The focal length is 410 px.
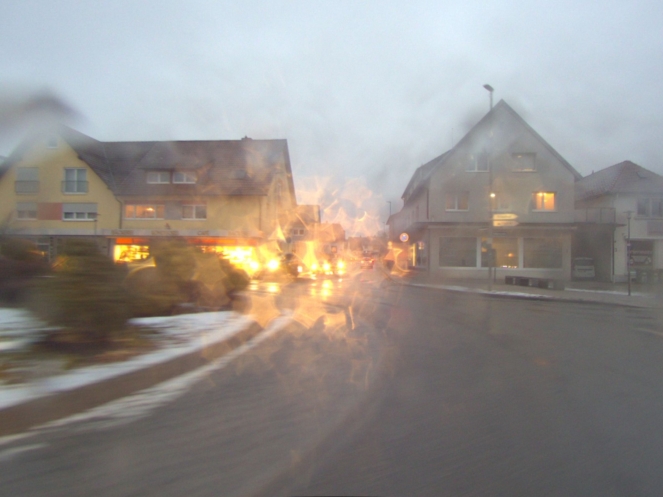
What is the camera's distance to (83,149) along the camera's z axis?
34211 millimetres

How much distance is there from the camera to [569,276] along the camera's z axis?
95.1ft

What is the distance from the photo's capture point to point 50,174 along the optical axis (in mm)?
34082

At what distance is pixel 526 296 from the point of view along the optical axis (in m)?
14.7

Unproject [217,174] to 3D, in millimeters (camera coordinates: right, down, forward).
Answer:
(-9410, -5904, 34018)

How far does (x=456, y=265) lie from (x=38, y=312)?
2852 cm

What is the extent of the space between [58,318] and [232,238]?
93.9ft

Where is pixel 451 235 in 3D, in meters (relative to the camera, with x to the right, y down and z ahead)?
(10.06, -1.01, 33.93)

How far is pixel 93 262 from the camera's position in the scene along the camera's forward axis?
189 inches

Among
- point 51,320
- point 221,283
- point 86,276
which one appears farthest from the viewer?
point 221,283

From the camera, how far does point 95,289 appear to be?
4.63m

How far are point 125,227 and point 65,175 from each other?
300 inches

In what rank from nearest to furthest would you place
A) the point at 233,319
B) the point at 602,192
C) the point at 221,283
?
1. the point at 233,319
2. the point at 221,283
3. the point at 602,192

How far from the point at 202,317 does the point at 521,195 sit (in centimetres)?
2806

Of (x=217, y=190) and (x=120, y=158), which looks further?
(x=120, y=158)

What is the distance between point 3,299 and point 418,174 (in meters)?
32.1

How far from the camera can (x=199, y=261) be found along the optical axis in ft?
27.9

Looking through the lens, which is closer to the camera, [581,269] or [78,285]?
[78,285]

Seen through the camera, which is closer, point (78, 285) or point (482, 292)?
point (78, 285)

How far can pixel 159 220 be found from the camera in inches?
1306

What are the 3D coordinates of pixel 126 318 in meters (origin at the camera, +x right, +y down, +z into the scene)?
(-2.50, 0.82, 5.02)

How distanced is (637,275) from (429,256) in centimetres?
1427

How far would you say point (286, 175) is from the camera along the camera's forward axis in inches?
1638
